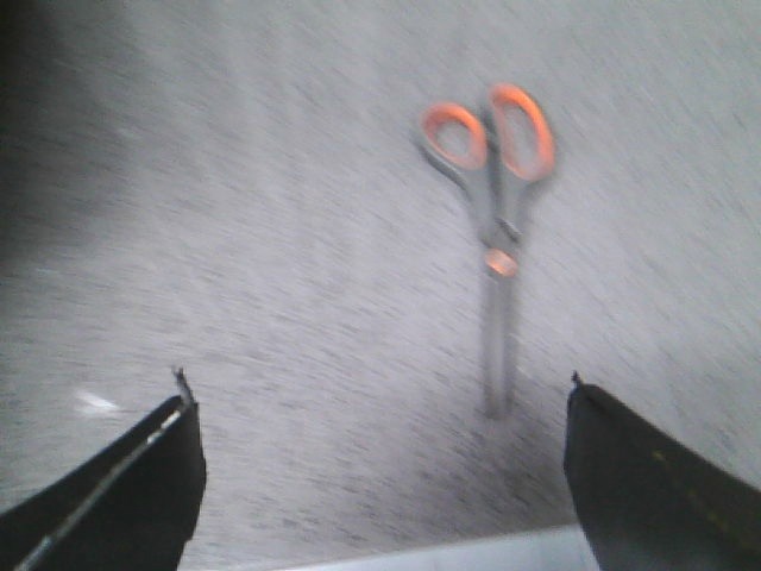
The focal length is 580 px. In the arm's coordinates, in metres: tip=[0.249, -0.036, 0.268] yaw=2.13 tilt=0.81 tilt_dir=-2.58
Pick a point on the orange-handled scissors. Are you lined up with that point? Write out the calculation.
Orange-handled scissors: pixel (497, 226)
Going straight down, the gripper lands at: (391, 501)
Error right in the image ≈ 0.060 m
Error up in the image ≈ 0.131 m
Image right, in the arm's axes = (cos(yaw), sin(yaw)) = (cos(2.13), sin(2.13)) = (-0.531, 0.848)
Image up, in the arm's axes = (-sin(yaw), cos(yaw)) = (-0.848, -0.531)
Move = error right × image right + error up × image up = 0.060 × (-0.531, 0.848) + 0.131 × (-0.848, -0.531) = (-0.143, -0.019) m
Goal = tip + move = (0.249, -0.036) + (-0.143, -0.019) = (0.106, -0.055) m
Distance to move = √((-0.143)² + (-0.019)²) = 0.144 m
Lined up (within 0.02 m)? 0.144 ≥ 0.02, so no
